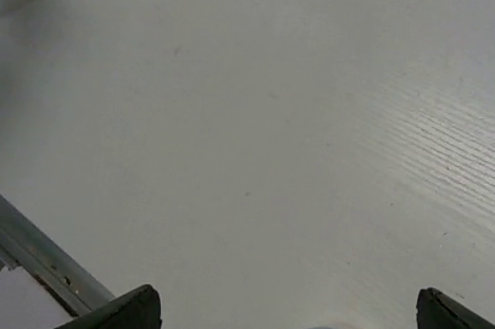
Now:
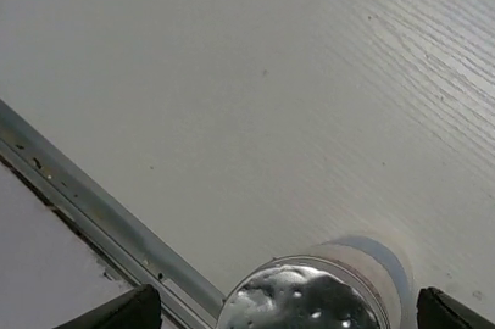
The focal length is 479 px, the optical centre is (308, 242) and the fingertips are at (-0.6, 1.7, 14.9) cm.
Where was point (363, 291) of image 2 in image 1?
out of view
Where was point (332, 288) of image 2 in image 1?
out of view
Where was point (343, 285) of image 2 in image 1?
out of view
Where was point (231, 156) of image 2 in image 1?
[223, 265]
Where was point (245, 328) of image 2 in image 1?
out of view
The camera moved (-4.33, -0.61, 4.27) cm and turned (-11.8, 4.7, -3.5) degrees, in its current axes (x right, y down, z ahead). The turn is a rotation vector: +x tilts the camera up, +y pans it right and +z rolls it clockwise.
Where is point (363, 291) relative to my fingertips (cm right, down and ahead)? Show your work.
In image 1: out of view, so can't triangulate
Depth ~ 15.2 cm
Right of the camera = (x - centre x) * depth / focal length = (363 - 308) * 15.2 / 479 = 1.7 cm
Down from the camera = (y - centre y) * depth / focal length = (291 - 242) * 15.2 / 479 = 1.6 cm
From the fingertips = (right, down, depth) - fingertips = (1.7, 1.6, 15.2) - (-0.6, 1.7, 14.9) = (2.3, -0.1, 0.3) cm
Would the fingertips close on that exact spot? maybe
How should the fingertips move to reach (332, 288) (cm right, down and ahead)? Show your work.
In image 1: out of view, so can't triangulate
Depth ~ 14.8 cm
Right of the camera = (x - centre x) * depth / focal length = (332 - 308) * 14.8 / 479 = 0.7 cm
Down from the camera = (y - centre y) * depth / focal length = (288 - 242) * 14.8 / 479 = 1.4 cm
From the fingertips = (right, down, depth) - fingertips = (0.7, 1.4, 14.8) - (-0.6, 1.7, 14.9) = (1.3, -0.3, -0.1) cm
Would the fingertips close on that exact spot? yes
